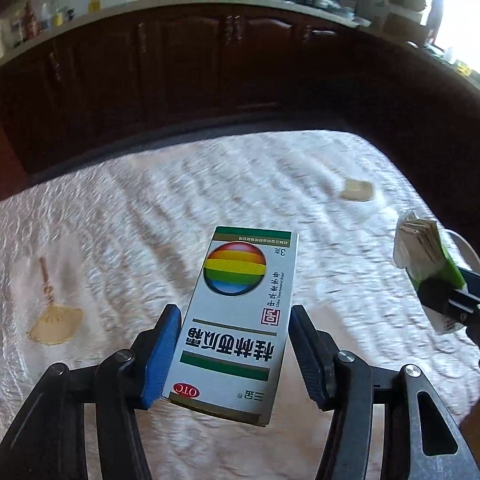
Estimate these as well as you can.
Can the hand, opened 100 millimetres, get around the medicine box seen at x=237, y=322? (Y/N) Y
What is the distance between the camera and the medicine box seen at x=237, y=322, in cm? approximately 10.7 centimetres
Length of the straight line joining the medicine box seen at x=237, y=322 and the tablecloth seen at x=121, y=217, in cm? approximately 19.4 centimetres
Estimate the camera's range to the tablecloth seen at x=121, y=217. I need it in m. approximately 0.237 metres
